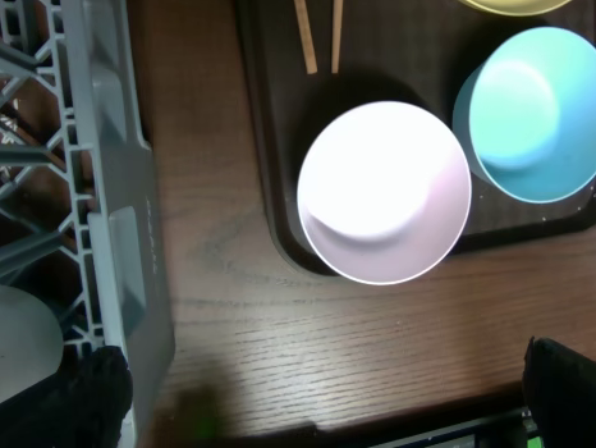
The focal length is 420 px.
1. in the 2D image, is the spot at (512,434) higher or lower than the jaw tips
Lower.
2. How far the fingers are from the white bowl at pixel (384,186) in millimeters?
Roughly 231 millimeters.
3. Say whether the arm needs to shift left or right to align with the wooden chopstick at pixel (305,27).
left
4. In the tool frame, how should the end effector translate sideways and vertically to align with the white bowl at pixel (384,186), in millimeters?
49 millimeters right; 44 millimeters down.
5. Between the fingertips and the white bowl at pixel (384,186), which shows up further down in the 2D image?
The fingertips.
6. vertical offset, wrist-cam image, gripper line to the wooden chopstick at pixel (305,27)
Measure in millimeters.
64 millimeters up.
